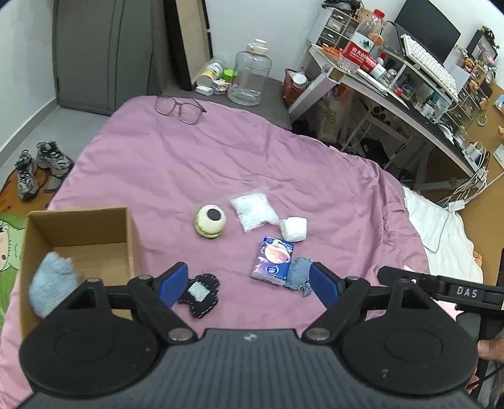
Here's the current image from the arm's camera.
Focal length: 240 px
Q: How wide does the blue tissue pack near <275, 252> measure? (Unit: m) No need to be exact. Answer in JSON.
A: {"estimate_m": 0.05}
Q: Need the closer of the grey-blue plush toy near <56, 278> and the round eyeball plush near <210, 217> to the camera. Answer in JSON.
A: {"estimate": "grey-blue plush toy"}
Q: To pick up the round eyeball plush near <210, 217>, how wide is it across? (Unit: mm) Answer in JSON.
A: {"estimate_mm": 51}
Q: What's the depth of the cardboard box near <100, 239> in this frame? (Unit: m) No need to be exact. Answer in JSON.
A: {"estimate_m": 0.30}
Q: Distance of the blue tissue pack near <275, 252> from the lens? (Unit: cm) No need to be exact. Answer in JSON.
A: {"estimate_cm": 37}
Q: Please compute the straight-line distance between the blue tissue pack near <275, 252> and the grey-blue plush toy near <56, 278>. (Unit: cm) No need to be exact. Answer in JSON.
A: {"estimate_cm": 32}
